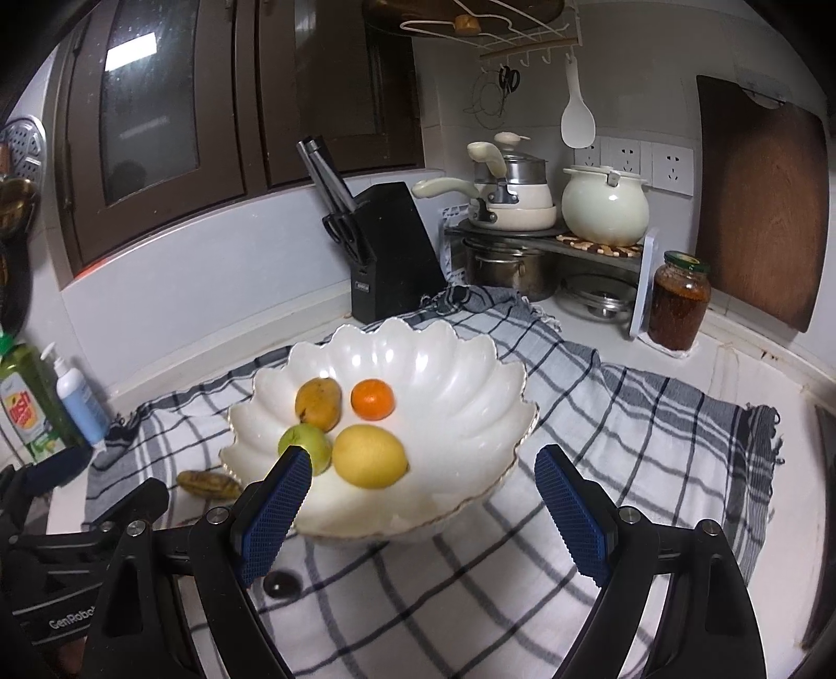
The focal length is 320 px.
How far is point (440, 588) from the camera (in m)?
0.190
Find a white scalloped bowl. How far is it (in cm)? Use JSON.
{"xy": [460, 418], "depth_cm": 32.8}
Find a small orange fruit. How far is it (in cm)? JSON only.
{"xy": [372, 399], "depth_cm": 32.5}
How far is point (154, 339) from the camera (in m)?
0.391
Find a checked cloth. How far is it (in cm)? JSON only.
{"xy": [491, 597], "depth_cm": 17.8}
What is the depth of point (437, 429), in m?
0.325
